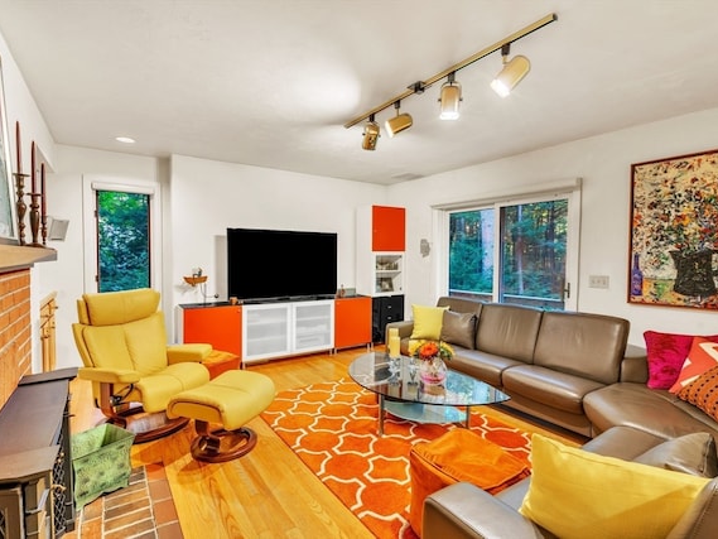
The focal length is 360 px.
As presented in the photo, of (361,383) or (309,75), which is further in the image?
(361,383)

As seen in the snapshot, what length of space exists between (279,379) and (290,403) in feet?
2.29

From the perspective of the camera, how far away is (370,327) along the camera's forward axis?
507cm

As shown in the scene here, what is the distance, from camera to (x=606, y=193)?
3.31 m

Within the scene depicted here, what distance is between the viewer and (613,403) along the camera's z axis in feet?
7.37

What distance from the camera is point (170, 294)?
13.8 ft

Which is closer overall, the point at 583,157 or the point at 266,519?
the point at 266,519

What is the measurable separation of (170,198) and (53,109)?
4.62ft

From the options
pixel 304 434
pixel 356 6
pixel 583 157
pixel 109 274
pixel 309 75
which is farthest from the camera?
pixel 109 274

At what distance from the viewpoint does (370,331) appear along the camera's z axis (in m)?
5.08

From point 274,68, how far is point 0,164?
1.42m

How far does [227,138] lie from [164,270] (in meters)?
1.88

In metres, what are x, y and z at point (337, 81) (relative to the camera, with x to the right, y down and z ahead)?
(-0.14, -1.21, 2.30)

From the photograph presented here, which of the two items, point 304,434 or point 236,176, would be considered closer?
point 304,434

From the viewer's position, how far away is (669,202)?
2.93 metres

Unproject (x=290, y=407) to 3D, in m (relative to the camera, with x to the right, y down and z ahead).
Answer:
(-0.59, 1.19, 3.11)

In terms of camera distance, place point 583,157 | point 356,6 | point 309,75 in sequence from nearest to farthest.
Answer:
point 356,6
point 309,75
point 583,157

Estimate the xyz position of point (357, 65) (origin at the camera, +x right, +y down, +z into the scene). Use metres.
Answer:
(-0.01, -1.21, 2.11)

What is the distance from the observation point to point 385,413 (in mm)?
2962

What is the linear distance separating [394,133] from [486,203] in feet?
7.54

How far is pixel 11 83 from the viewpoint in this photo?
2.05 meters

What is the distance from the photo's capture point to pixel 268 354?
14.3 ft

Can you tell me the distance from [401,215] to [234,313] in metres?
2.80
